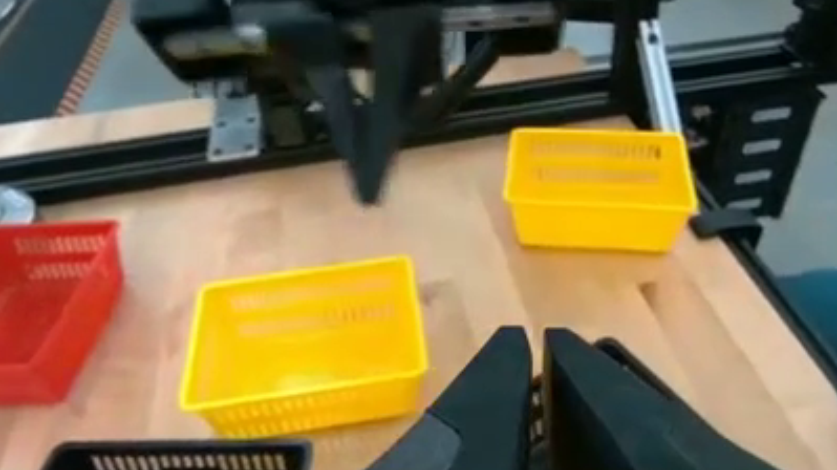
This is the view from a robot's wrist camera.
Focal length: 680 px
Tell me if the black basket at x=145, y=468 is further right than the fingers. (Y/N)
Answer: N
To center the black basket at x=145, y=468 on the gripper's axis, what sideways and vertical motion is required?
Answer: 8.0 in to the left; 8.0 in down
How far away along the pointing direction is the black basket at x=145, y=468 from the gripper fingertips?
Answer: 9.2 in
